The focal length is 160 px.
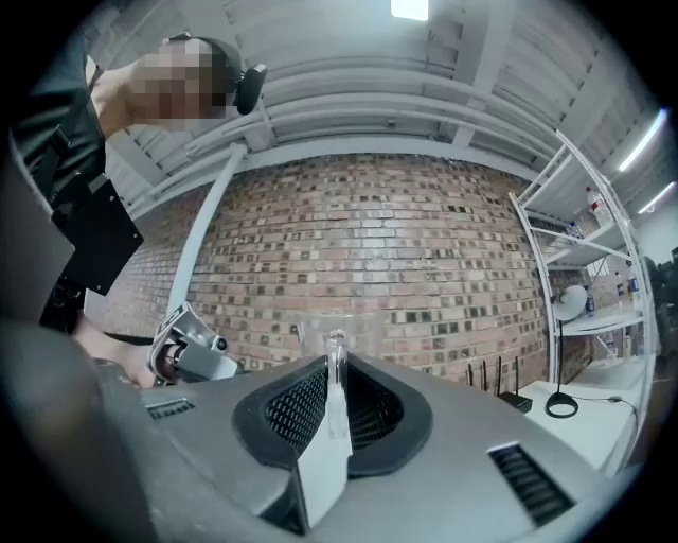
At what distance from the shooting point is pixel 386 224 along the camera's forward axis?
0.862 meters

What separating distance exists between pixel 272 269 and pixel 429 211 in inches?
38.64

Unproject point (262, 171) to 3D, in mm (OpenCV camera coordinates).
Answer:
(-656, -864, 1171)

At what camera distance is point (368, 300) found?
0.736 m

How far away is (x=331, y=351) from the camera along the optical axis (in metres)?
0.103

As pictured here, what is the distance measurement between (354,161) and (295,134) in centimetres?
102.1

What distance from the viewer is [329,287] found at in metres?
0.776

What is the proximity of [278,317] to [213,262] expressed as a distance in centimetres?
63.3

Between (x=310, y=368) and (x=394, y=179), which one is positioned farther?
(x=394, y=179)

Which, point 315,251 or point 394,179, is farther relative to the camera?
point 394,179

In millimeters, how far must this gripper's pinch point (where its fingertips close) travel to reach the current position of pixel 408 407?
68

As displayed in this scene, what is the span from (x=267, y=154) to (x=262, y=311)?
143.9 centimetres

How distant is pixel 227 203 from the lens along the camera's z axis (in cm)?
109.8

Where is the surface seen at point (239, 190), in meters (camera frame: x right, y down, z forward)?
(-0.819, -0.677, 1.127)

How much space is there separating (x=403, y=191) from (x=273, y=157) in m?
1.167

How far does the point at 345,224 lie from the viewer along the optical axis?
2.915 ft

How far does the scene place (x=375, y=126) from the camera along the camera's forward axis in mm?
1356

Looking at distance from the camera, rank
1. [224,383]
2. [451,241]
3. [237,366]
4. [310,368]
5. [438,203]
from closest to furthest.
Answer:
[224,383] < [310,368] < [237,366] < [451,241] < [438,203]

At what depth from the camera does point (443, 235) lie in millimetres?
803

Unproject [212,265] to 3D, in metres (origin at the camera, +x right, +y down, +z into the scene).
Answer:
(-0.842, -0.040, 0.909)

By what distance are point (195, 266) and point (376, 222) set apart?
1.271m

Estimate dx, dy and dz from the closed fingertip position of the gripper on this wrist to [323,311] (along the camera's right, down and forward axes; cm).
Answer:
(-6.3, 13.4, 63.5)

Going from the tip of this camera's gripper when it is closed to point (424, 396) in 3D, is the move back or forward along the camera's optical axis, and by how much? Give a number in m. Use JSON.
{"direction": "back", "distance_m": 0.053}

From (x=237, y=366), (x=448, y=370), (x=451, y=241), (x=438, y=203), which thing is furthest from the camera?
(x=438, y=203)

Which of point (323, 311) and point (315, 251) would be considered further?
point (315, 251)

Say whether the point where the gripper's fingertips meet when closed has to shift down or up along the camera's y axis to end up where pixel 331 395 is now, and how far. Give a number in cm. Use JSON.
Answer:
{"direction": "down", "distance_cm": 3.5}

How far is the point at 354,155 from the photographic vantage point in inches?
43.28
